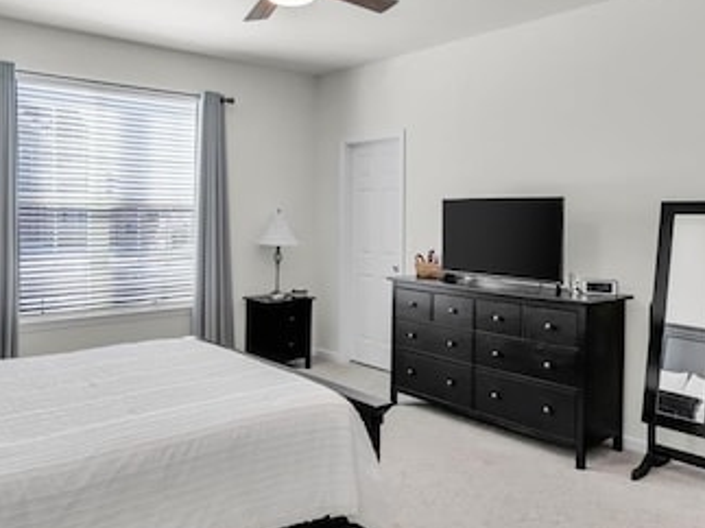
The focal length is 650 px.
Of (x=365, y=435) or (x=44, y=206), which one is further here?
(x=44, y=206)

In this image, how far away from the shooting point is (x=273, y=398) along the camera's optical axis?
2626mm

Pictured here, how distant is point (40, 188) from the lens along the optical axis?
466cm

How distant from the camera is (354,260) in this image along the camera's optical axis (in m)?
6.11

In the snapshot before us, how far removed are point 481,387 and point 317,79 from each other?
3.41m

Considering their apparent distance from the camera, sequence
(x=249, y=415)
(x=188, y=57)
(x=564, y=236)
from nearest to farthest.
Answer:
(x=249, y=415)
(x=564, y=236)
(x=188, y=57)

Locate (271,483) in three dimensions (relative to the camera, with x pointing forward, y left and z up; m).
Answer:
(2.43, 0.29, -0.78)

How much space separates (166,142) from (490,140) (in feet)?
8.56

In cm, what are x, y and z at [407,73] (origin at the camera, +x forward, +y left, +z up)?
(531, -45, 160)

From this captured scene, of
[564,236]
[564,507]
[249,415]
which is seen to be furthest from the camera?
[564,236]

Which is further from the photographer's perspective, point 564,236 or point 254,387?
point 564,236

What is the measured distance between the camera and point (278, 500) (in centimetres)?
244

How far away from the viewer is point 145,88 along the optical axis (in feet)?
16.6

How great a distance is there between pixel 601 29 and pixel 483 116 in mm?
1041

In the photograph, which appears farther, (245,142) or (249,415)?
(245,142)

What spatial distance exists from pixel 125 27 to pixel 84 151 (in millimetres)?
997

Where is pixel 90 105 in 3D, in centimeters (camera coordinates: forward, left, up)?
(485, 200, 121)

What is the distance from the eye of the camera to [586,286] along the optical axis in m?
4.08

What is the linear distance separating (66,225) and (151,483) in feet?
10.5

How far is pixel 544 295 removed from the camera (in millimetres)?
4087

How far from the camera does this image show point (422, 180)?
5.27 metres

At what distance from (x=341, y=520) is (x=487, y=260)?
228 cm

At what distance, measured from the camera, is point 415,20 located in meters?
4.36
